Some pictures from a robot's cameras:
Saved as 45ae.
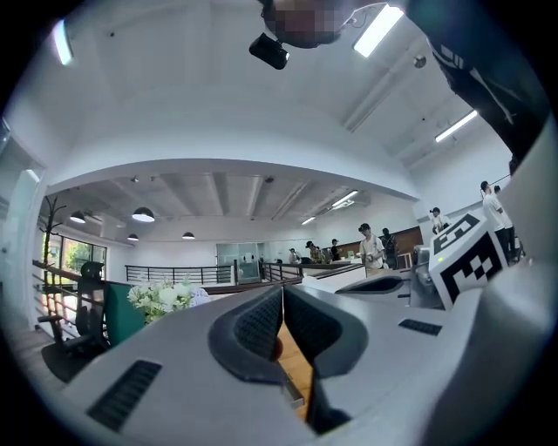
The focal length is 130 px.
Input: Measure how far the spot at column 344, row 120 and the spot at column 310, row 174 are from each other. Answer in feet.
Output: 4.9 ft
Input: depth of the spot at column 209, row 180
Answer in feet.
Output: 10.1 ft
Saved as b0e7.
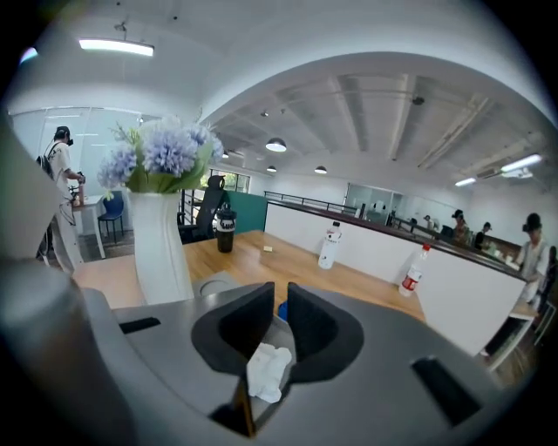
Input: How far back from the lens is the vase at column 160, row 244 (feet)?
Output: 0.5 ft
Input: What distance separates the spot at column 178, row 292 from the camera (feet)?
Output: 0.5 ft
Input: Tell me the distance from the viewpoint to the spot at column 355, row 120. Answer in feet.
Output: 9.3 ft
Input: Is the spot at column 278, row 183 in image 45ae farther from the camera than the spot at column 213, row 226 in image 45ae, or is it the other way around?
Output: The spot at column 213, row 226 in image 45ae
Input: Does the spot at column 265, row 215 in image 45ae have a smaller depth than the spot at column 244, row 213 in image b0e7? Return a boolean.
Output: False
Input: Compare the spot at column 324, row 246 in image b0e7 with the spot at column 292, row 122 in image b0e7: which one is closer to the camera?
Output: The spot at column 324, row 246 in image b0e7
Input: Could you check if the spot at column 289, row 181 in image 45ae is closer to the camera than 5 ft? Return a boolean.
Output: False
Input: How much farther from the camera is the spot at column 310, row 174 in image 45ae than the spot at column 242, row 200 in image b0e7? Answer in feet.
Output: 1.2 ft
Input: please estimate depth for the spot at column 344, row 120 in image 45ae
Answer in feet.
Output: 6.1 ft
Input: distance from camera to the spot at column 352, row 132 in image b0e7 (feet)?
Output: 11.4 ft
